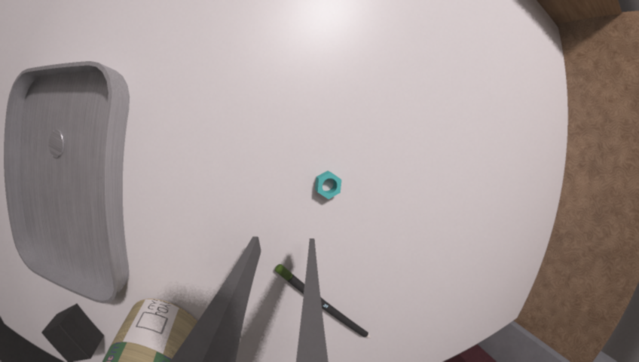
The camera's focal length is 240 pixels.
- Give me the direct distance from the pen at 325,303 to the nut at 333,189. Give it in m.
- 0.097 meters
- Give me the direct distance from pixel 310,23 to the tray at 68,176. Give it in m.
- 0.222 meters
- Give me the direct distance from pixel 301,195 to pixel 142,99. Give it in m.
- 0.133 meters
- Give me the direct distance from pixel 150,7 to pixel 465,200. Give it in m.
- 0.323 meters
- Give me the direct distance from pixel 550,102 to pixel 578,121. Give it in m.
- 0.120 meters
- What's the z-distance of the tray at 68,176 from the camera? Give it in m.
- 0.110 meters
